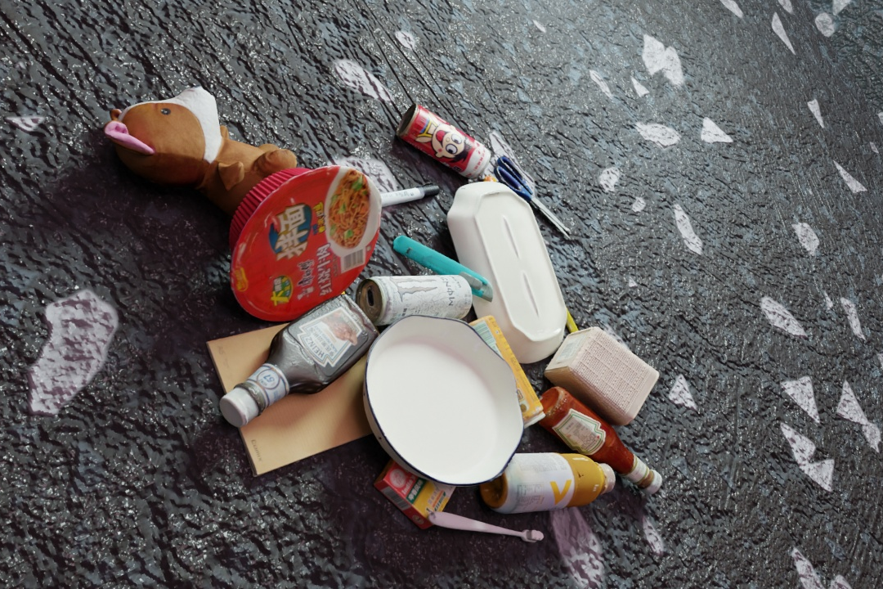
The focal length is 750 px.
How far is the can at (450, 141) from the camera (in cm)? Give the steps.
Edge pixels: (403, 116), (489, 169)
Real span parallel to the image plane ≈ 14.6 cm
Span in the image = √((489 − 403)² + (169 − 116)²) = 101 px
Distance from the camera = focal length × real span / span in the image = 750 × 14.6 / 101 = 108.4 cm
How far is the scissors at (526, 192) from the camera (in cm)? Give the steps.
Edge pixels: (495, 160), (570, 236)
Real span parallel to the image plane ≈ 16.5 cm
Span in the image = √((570 − 495)² + (236 − 160)²) = 107 px
Distance from the camera = focal length × real span / span in the image = 750 × 16.5 / 107 = 115.7 cm
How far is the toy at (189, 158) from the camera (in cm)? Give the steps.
Edge pixels: (111, 110), (240, 203)
Real span parallel to the image plane ≈ 17.2 cm
Span in the image = √((240 − 111)² + (203 − 110)²) = 159 px
Distance from the camera = focal length × real span / span in the image = 750 × 17.2 / 159 = 81.1 cm
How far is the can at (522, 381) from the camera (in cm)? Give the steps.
Edge pixels: (480, 317), (537, 422)
Real span parallel to the image plane ≈ 15.1 cm
Span in the image = √((537 − 480)² + (422 − 317)²) = 119 px
Distance from the camera = focal length × real span / span in the image = 750 × 15.1 / 119 = 95.2 cm
